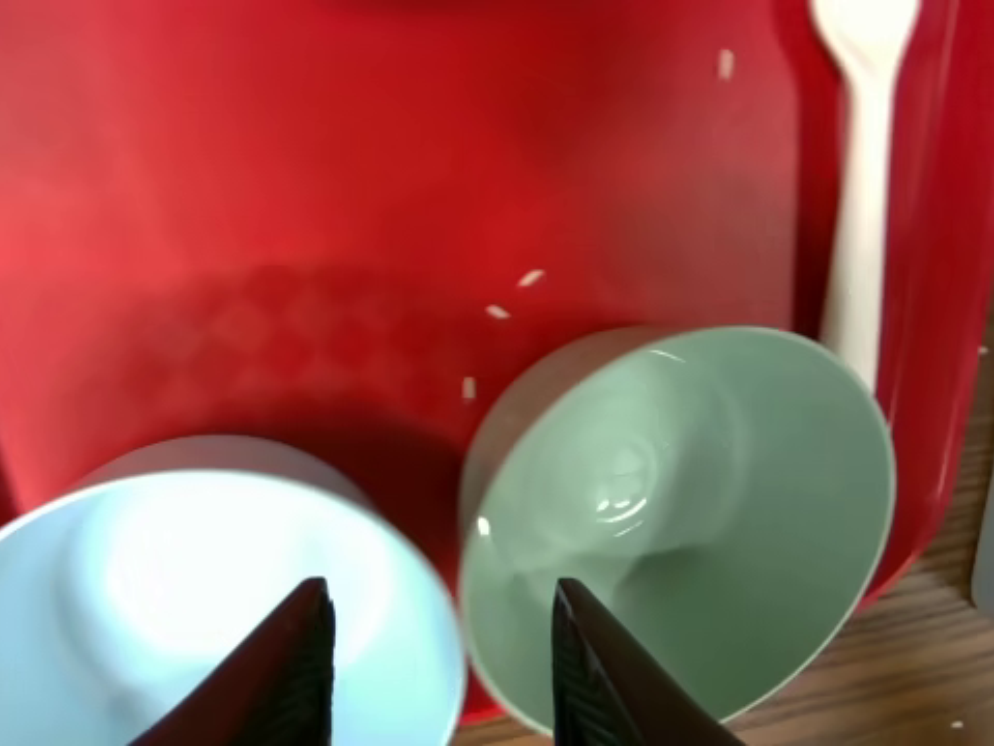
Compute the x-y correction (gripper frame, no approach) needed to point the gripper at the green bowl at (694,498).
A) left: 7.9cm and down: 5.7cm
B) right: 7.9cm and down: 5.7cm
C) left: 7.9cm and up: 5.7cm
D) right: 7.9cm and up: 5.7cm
B) right: 7.9cm and down: 5.7cm
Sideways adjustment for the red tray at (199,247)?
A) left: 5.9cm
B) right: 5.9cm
A) left: 5.9cm
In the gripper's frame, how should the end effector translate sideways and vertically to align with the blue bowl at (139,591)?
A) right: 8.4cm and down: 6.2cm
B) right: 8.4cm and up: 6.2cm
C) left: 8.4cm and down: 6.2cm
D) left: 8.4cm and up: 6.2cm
C) left: 8.4cm and down: 6.2cm
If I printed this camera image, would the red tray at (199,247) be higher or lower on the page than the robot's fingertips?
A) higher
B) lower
A) higher
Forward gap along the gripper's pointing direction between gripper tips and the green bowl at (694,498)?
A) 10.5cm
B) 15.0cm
A) 10.5cm
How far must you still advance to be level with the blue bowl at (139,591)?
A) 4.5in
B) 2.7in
B) 2.7in
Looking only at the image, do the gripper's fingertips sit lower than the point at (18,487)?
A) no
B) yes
B) yes
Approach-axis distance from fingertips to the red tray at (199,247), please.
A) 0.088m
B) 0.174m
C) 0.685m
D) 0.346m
A) 0.088m
